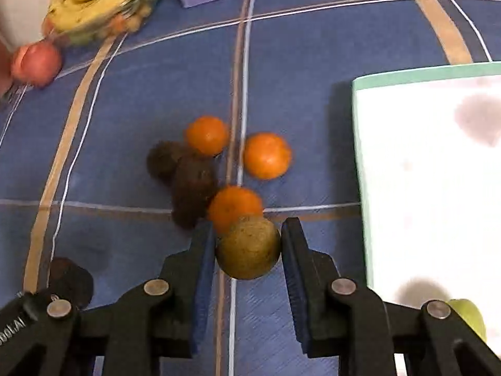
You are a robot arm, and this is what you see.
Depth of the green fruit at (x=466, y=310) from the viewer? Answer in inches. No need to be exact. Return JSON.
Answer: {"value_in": 5}
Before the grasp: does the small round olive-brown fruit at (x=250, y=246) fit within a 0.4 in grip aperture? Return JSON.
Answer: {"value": false}
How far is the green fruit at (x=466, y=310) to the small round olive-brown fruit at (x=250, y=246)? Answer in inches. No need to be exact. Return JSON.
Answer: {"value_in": 5}
